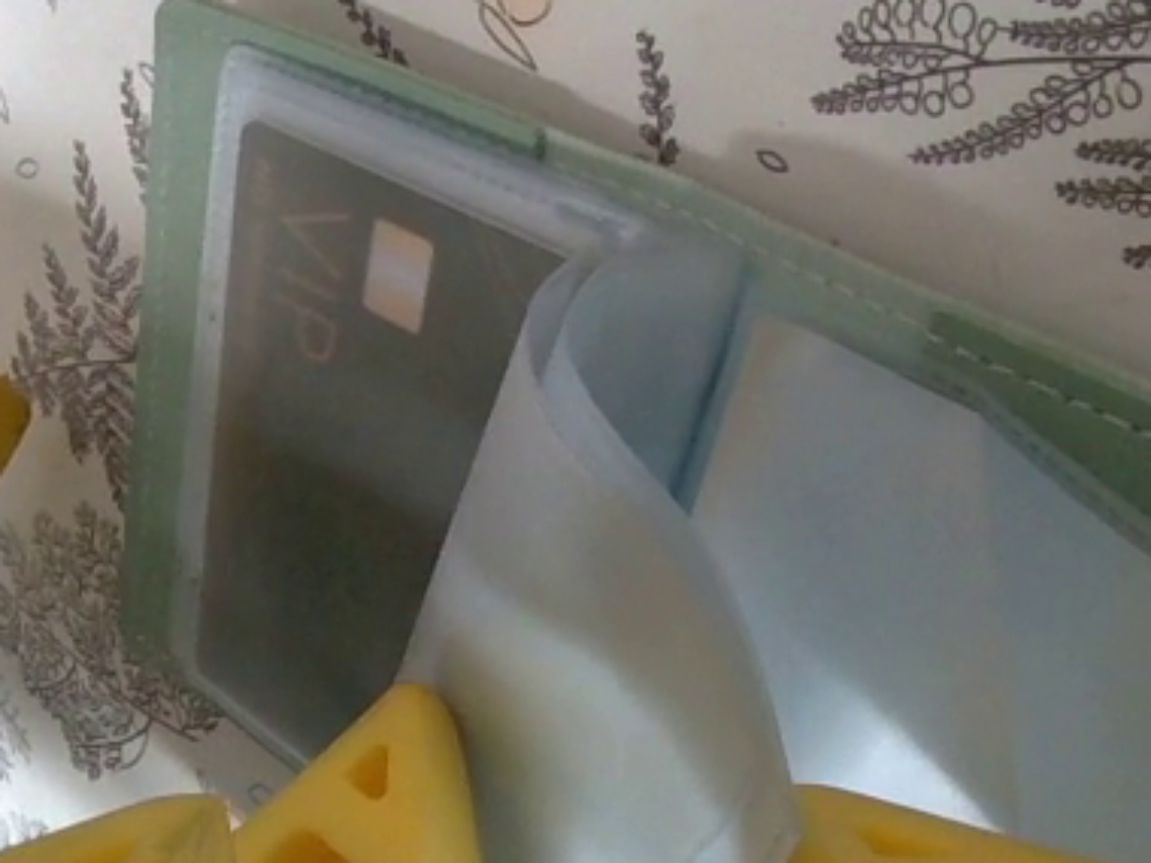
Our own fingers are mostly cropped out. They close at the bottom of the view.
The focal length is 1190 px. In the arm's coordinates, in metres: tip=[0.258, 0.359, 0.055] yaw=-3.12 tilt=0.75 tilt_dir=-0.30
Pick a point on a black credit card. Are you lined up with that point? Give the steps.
Black credit card: at (374, 304)
Where the gripper would land if lowered vertically: (636, 747)
Offset right in the picture ≈ -0.042 m
Offset up in the picture ≈ 0.036 m
Picture right, in the arm's axes = (cos(yaw), sin(yaw)) = (cos(-3.12), sin(-3.12)) = (-1.000, -0.022)
Picture up, in the arm's axes = (-sin(yaw), cos(yaw)) = (0.022, -1.000)
Move = offset right * picture right + offset up * picture up = -0.042 * (-1.000, -0.022) + 0.036 * (0.022, -1.000) = (0.043, -0.035) m
New position = tip + move = (0.258, 0.359) + (0.043, -0.035) = (0.301, 0.324) m
Distance to move = sqrt(0.043^2 + (-0.035)^2) = 0.055 m
Lined up (within 0.02 m)? 0.055 >= 0.02, so no
